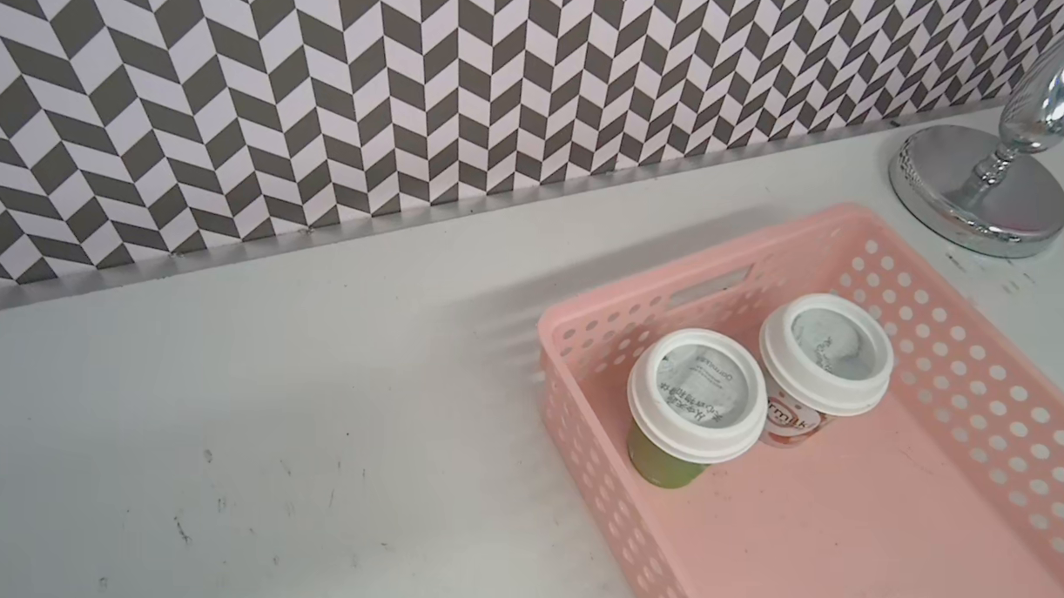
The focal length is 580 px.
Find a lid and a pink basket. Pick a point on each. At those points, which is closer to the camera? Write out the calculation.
Lid: pixel (694, 381), depth: about 32.1 cm
Pink basket: pixel (961, 537), depth: about 35.8 cm
Depths: 32.1 < 35.8
Closer: lid
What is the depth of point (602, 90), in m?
0.478
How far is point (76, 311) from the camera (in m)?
0.406
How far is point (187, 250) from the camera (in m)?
0.456
